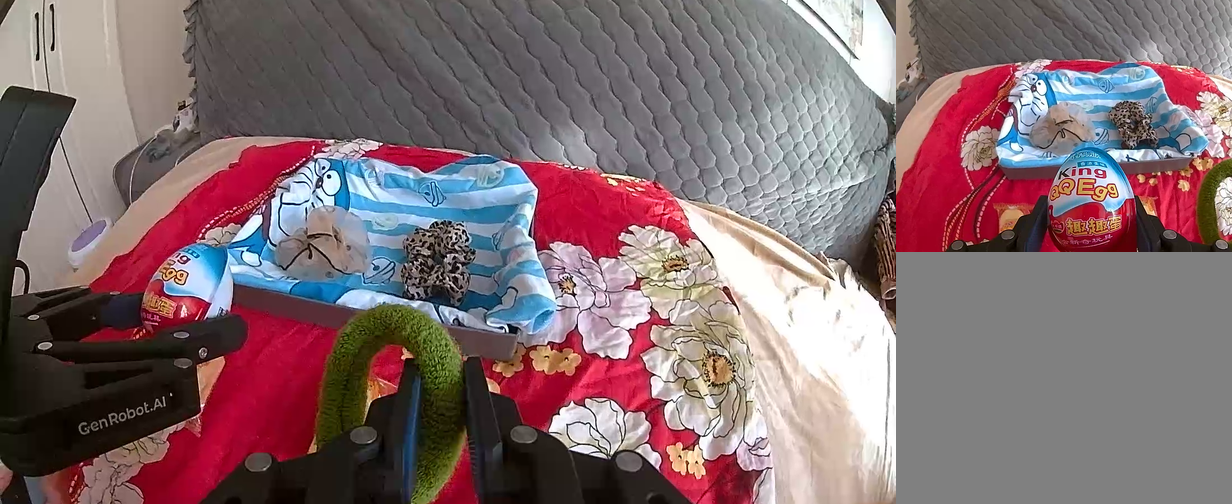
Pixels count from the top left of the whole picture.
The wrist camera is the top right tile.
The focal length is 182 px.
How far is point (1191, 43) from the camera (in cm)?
51.3
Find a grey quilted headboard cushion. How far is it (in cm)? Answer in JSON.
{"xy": [1094, 11], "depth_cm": 43.1}
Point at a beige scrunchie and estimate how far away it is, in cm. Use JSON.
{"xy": [1061, 126], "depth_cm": 26.7}
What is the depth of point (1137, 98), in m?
0.372
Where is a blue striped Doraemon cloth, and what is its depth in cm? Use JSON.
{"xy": [1094, 89], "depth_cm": 37.8}
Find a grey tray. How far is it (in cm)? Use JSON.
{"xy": [1023, 173], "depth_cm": 24.1}
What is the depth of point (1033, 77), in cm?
34.6
